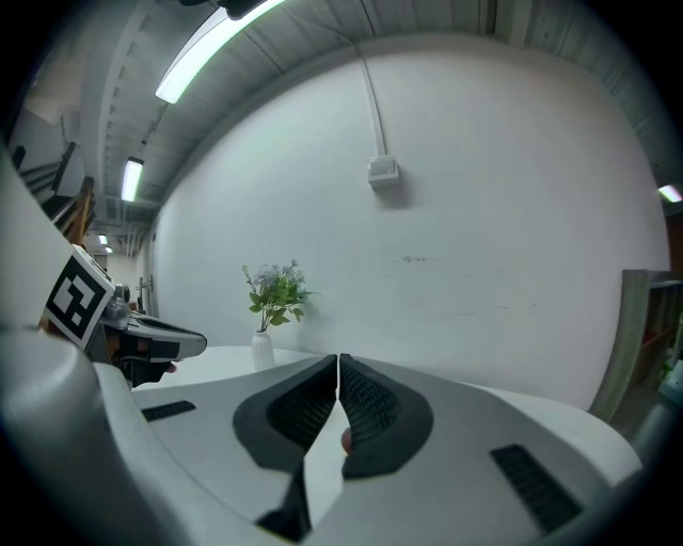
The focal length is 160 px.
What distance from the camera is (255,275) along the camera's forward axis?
0.38m

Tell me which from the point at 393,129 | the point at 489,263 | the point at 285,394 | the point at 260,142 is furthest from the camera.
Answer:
the point at 260,142

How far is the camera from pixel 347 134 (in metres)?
0.47

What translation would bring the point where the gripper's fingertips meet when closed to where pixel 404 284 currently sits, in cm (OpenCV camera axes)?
(18.1, -3.0, 30.8)

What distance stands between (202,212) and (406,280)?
1348mm

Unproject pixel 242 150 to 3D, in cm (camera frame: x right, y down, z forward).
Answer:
(-57.6, -74.1, 72.7)

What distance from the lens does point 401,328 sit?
16.35 inches

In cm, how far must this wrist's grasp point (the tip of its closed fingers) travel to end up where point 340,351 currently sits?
42.3

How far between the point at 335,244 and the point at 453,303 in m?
0.37

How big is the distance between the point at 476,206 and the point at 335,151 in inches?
19.00

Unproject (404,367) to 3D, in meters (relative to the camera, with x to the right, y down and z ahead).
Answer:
(0.186, 0.263, 0.407)

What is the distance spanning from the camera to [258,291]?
1.299ft

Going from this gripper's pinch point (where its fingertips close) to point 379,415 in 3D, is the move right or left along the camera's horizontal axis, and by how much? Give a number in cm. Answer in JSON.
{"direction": "right", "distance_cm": 2.7}

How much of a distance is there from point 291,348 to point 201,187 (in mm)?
1412

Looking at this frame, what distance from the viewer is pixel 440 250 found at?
377 mm

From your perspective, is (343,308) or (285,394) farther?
(343,308)

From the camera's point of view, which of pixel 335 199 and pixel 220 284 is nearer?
pixel 335 199

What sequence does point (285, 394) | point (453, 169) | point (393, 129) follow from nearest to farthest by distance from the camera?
point (285, 394) → point (453, 169) → point (393, 129)

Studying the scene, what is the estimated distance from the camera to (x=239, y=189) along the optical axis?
2.319 feet

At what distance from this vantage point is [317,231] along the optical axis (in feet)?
1.70

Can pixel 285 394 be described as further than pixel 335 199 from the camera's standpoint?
No

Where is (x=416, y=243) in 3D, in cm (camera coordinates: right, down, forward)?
(20.5, -8.5, 40.1)

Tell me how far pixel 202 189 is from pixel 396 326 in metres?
1.57

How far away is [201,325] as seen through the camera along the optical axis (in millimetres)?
905

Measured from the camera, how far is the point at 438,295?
38.0cm

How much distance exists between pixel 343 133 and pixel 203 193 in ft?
3.75

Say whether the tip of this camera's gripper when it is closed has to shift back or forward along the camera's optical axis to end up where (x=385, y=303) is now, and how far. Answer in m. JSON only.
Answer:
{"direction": "forward", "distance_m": 0.328}
